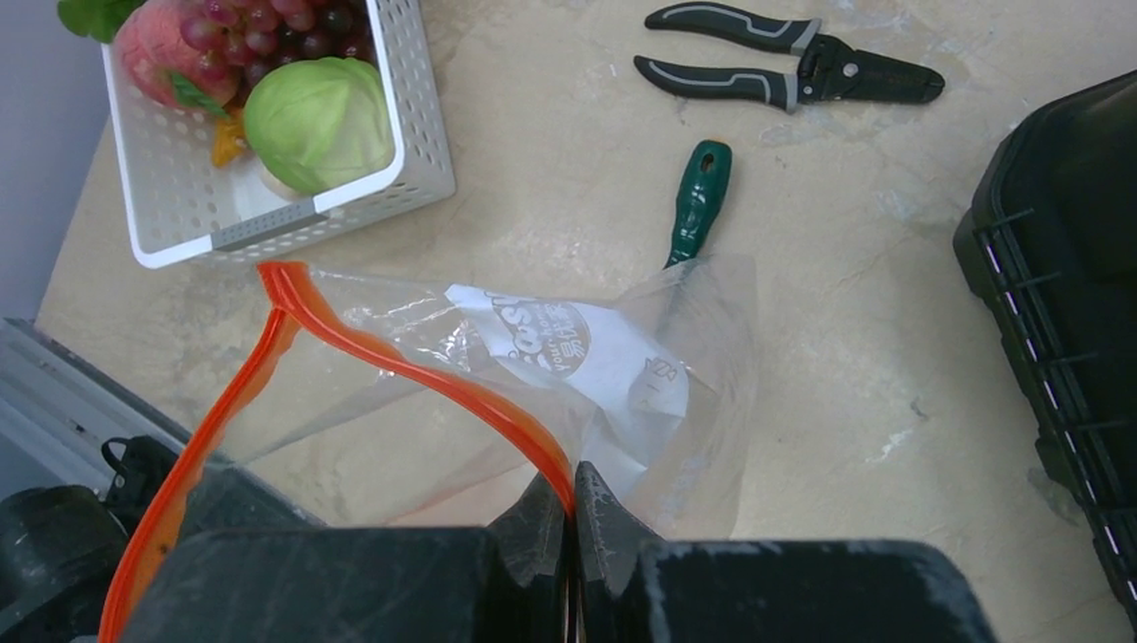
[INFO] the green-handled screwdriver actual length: 71 mm.
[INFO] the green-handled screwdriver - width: 26 mm.
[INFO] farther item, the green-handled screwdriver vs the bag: The bag.
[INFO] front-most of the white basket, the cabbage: The cabbage.
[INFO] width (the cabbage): 87 mm.
